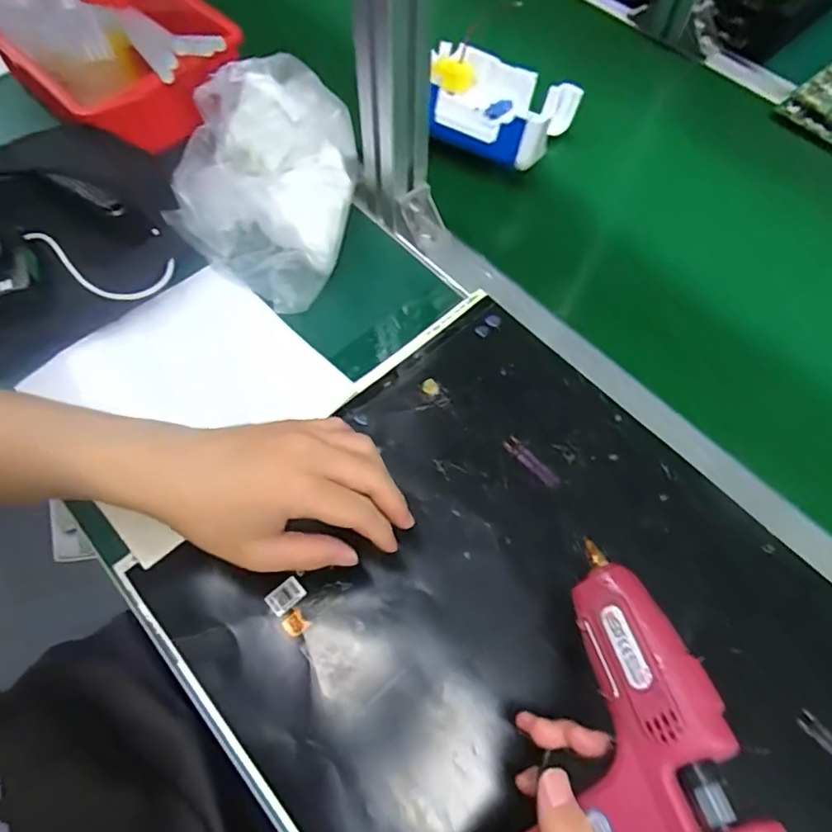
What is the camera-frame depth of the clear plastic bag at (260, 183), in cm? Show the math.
Edge pixels: (276, 53), (278, 314)
Actual span across the line of sight: about 22.4 cm
Apparent span = sqrt((278 - 276)^2 + (314 - 53)^2) = 261 px
Focal length: about 560 px
Distance from the camera = focal length * actual span / apparent span = 560 * 22.4 / 261 = 48.1 cm
